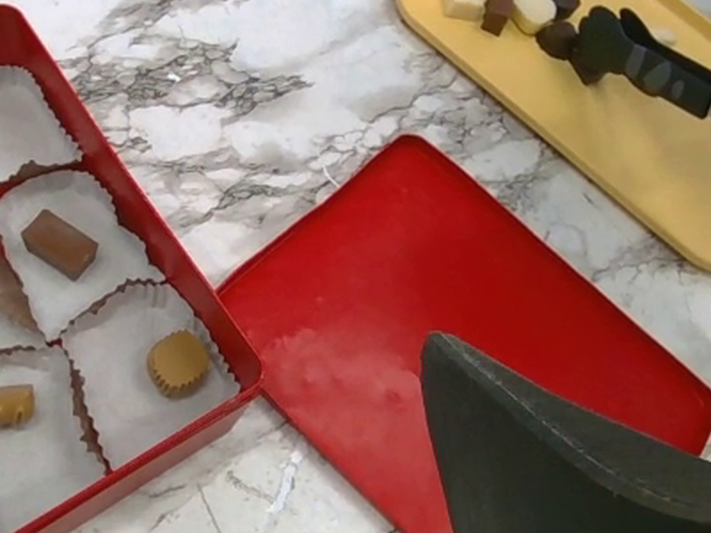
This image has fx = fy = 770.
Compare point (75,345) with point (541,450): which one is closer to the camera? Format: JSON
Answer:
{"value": "point (541,450)"}
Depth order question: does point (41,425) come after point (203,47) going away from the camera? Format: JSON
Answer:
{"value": false}
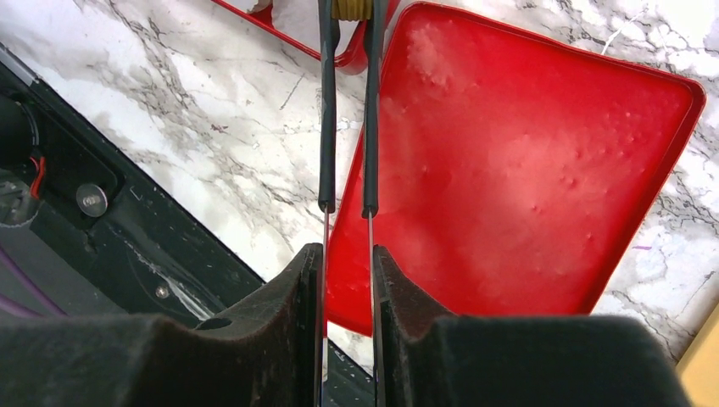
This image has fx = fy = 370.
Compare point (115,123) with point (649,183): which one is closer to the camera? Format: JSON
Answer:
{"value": "point (649,183)"}
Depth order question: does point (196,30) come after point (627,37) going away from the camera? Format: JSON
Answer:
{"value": true}
